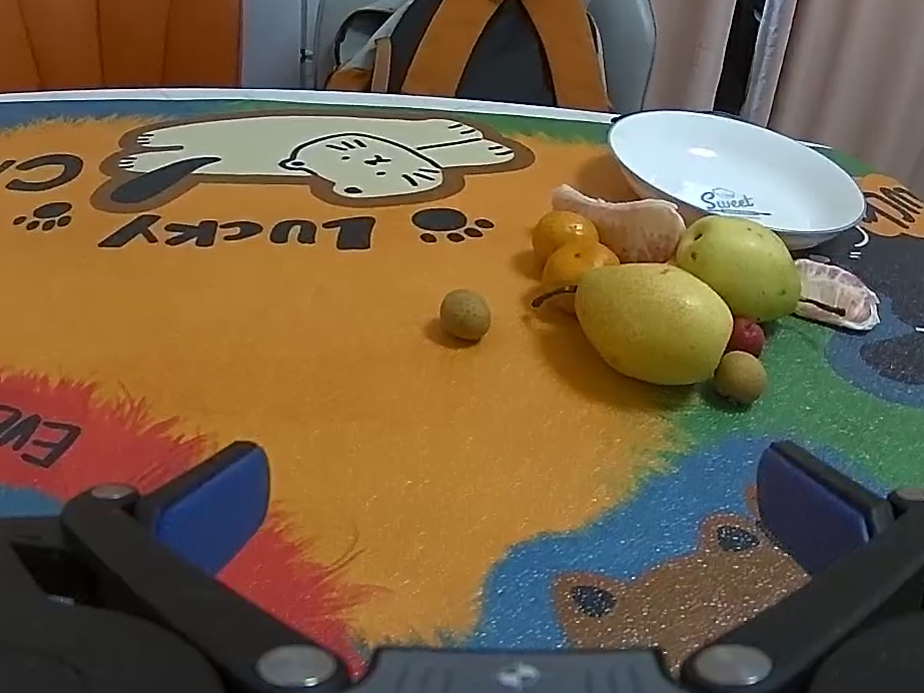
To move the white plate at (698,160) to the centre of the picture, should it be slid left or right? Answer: left
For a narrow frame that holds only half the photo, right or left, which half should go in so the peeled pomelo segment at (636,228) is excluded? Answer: left
